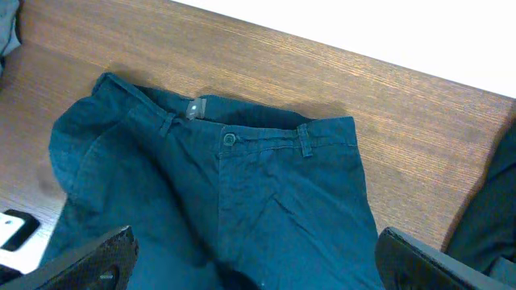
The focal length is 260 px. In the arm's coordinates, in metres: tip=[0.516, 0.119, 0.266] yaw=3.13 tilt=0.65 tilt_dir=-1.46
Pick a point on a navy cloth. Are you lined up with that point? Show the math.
Navy cloth: at (234, 186)
Where the gripper would land if lowered straight down: (274, 212)
Error right in the picture ≈ -0.054 m
Error up in the picture ≈ 0.034 m
Picture right, in the arm's axes = (cos(yaw), sin(yaw)) = (cos(3.13), sin(3.13)) = (-1.000, 0.012)
Picture up, in the arm's axes = (-sin(yaw), cos(yaw)) = (-0.012, -1.000)
Move = error right · picture right + error up · picture up = -0.054 · (-1.000, 0.012) + 0.034 · (-0.012, -1.000) = (0.054, -0.035) m
Goal = tip + move = (0.516, 0.119) + (0.054, -0.035) = (0.570, 0.084) m
Distance to move = √(0.054² + (-0.035)²) = 0.064 m
Lined up (within 0.02 m)? 0.064 ≥ 0.02, so no
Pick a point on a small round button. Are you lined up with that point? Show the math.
Small round button: at (230, 138)
Where the gripper would land if lowered straight down: (274, 212)
Error right in the picture ≈ -0.059 m
Error up in the picture ≈ 0.098 m
Picture right, in the arm's axes = (cos(yaw), sin(yaw)) = (cos(3.13), sin(3.13)) = (-1.000, 0.012)
Picture up, in the arm's axes = (-sin(yaw), cos(yaw)) = (-0.012, -1.000)
Move = error right · picture right + error up · picture up = -0.059 · (-1.000, 0.012) + 0.098 · (-0.012, -1.000) = (0.058, -0.099) m
Goal = tip + move = (0.516, 0.119) + (0.058, -0.099) = (0.574, 0.020) m
Distance to move = √(0.058² + (-0.099)²) = 0.115 m
Lined up (within 0.02 m)? 0.115 ≥ 0.02, so no
